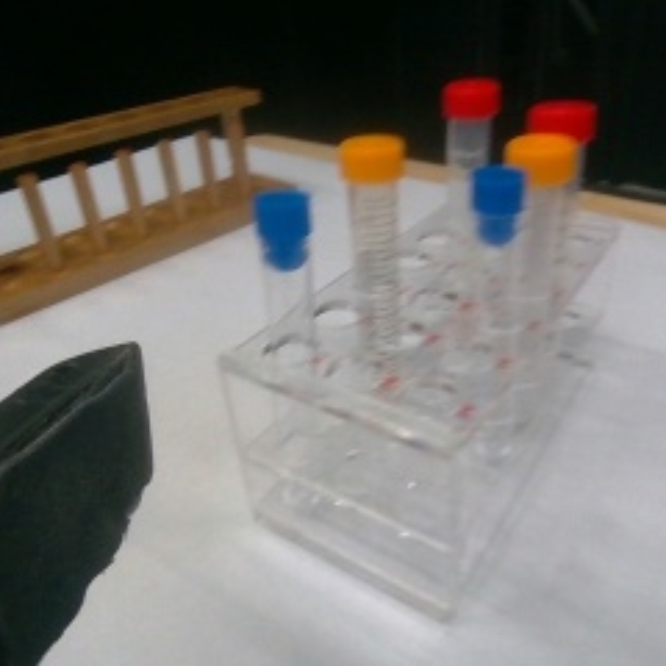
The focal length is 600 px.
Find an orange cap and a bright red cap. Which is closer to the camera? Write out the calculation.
Orange cap: at (370, 154), depth ≈ 18.7 cm
Bright red cap: at (473, 95), depth ≈ 23.3 cm
Depths: 18.7 < 23.3
Answer: orange cap
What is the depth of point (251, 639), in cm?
18.2
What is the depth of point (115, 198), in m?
0.524
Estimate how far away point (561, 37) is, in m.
1.505
